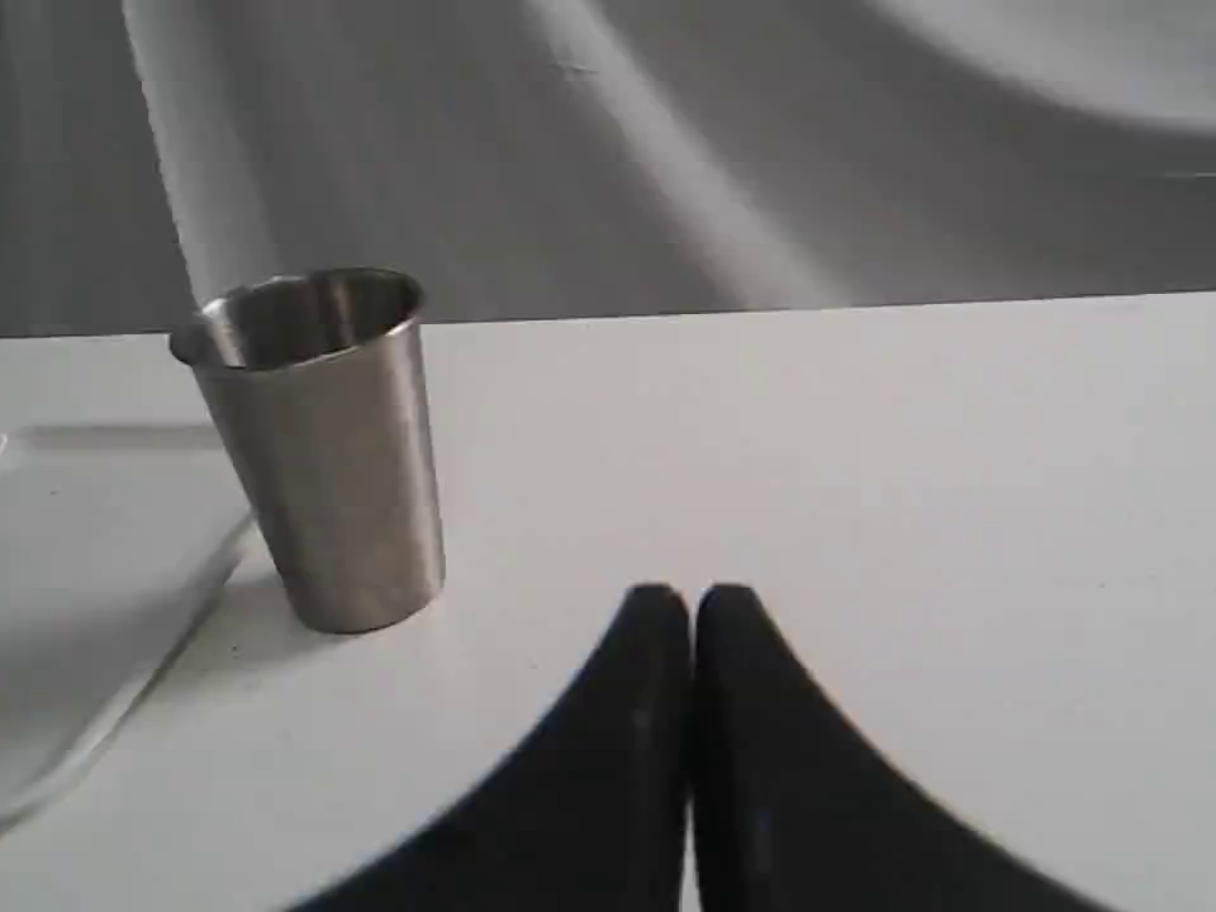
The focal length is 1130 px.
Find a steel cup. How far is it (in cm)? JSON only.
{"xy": [324, 445], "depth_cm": 39.8}
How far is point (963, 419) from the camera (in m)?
0.565
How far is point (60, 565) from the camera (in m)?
0.491
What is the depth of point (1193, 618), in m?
0.418
